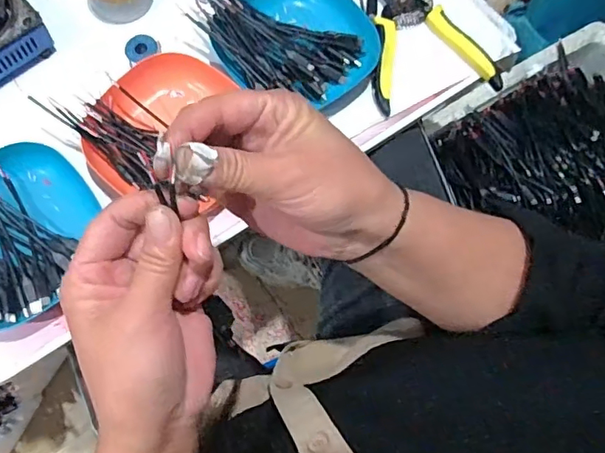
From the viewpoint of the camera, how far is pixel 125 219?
24.7cm

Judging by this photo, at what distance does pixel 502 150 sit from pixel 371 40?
0.327 m

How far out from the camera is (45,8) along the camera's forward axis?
1.570 feet

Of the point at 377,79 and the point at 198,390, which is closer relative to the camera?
the point at 198,390

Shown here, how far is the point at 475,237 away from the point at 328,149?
107 mm

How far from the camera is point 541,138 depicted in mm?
738

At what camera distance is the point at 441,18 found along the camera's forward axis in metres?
0.514

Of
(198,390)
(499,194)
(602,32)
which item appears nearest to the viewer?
(198,390)

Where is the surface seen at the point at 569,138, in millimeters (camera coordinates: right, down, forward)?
(350, -118, 739)

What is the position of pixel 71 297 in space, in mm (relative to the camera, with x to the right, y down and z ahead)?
(-113, 35, 244)

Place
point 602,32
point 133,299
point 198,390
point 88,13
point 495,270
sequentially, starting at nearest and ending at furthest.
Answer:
point 133,299 → point 198,390 → point 495,270 → point 88,13 → point 602,32

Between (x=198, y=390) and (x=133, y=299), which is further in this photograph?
(x=198, y=390)

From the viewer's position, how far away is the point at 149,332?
0.773 ft

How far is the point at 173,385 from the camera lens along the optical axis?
0.809ft

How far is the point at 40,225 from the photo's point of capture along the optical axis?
16.61 inches

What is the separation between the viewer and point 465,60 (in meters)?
0.512

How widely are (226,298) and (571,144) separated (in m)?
0.569

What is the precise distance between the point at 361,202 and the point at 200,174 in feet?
0.272

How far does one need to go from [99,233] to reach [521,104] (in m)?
0.674

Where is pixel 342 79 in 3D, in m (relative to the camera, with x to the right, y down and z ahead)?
(0.036, -0.138, 0.490)

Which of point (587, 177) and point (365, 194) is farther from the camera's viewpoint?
point (587, 177)

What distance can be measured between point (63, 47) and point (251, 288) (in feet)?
1.870

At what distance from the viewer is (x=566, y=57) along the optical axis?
31.77 inches
